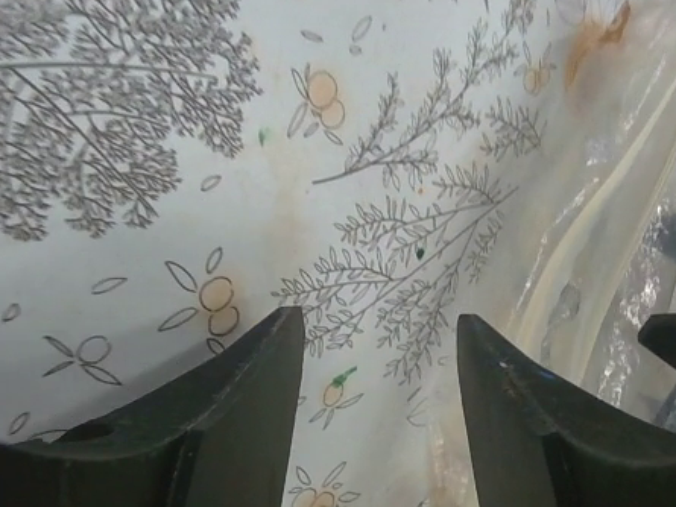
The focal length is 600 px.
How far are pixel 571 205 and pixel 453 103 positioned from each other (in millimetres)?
95

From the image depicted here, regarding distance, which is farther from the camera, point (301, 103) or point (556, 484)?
point (301, 103)

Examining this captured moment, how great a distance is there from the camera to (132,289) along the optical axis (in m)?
0.139

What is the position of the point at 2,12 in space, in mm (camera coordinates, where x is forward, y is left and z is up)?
(111, 60, 43)

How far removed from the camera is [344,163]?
0.568ft

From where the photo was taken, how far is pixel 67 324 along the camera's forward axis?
0.430ft

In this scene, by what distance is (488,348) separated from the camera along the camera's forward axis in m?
0.112

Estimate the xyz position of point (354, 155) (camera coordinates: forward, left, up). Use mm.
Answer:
(175, -5, 29)

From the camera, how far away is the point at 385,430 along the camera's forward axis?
21.5 centimetres

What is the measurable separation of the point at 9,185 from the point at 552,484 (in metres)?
0.109

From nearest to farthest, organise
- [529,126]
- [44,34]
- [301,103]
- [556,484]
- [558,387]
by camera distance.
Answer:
[556,484], [558,387], [44,34], [301,103], [529,126]

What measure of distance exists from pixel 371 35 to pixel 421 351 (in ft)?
0.368

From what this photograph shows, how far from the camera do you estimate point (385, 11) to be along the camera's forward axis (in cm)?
17.1

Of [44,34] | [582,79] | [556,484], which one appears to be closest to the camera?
[556,484]

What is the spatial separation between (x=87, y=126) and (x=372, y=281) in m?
0.099

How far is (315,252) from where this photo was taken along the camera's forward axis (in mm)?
173

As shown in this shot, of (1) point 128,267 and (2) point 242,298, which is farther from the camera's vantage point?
(2) point 242,298

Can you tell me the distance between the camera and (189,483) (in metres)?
0.068

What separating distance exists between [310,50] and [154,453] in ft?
0.395

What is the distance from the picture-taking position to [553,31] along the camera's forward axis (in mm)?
231

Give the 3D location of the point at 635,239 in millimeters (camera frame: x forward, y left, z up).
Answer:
(250, -130, 6)

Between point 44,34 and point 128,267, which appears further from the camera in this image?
point 128,267
